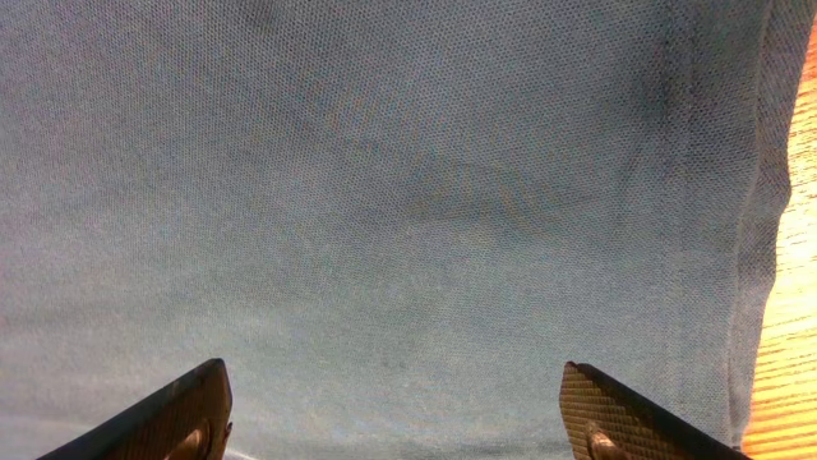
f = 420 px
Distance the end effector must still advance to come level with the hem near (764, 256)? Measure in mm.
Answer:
Still 49 millimetres.
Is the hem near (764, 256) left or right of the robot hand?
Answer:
Right for the hem near (764, 256).
